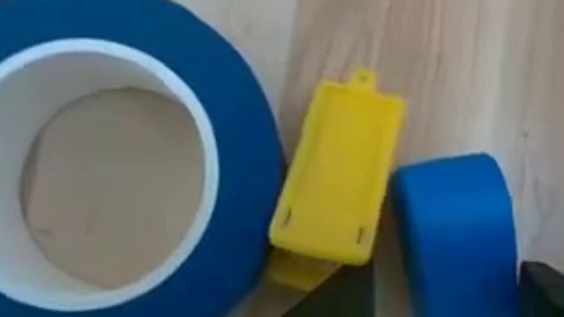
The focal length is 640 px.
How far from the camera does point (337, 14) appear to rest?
134mm

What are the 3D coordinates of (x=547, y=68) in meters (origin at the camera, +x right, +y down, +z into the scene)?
(0.056, -0.019, 0.129)

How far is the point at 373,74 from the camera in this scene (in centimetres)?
12.9

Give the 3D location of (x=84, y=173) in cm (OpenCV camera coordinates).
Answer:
(-3.7, 0.3, 13.1)

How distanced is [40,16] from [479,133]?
82 mm

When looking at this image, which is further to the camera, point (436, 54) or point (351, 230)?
point (436, 54)

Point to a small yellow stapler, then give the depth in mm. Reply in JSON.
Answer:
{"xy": [333, 193], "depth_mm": 104}

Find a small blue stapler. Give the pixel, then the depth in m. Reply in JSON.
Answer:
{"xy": [454, 288], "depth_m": 0.105}

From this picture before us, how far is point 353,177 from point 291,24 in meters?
0.043

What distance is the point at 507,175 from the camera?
12.7 centimetres

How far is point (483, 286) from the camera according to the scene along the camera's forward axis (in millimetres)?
104

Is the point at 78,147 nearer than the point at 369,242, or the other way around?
the point at 369,242

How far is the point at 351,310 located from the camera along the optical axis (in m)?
0.083

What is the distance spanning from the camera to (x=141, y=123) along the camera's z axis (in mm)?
132

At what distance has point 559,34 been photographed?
130mm

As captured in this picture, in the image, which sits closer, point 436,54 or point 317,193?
point 317,193

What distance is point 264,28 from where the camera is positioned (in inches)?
5.27

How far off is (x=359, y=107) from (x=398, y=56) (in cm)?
2.6
